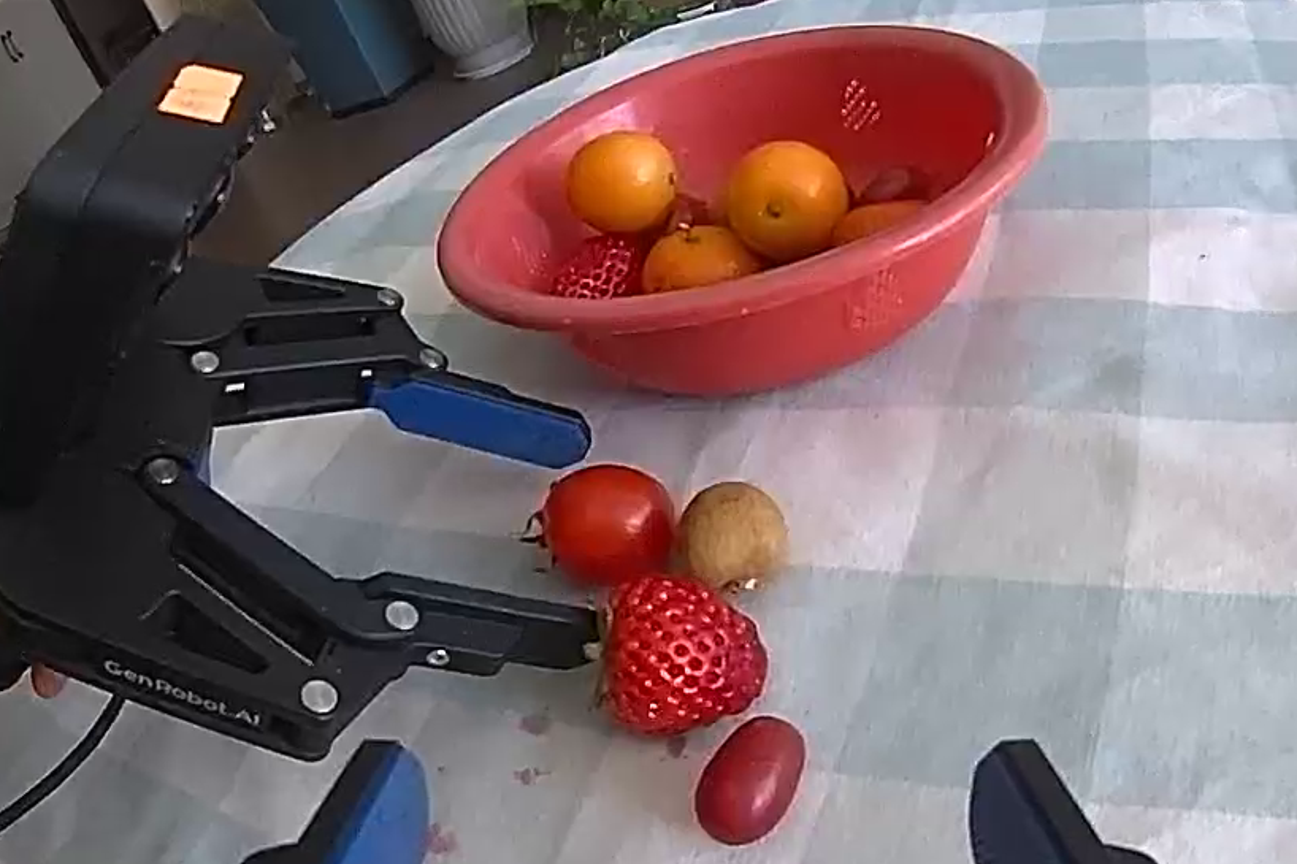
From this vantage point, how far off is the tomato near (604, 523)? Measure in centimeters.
23.6cm
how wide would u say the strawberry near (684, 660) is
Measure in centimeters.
3.5cm
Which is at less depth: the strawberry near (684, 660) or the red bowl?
The strawberry
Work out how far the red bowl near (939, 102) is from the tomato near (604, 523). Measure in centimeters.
19.4cm
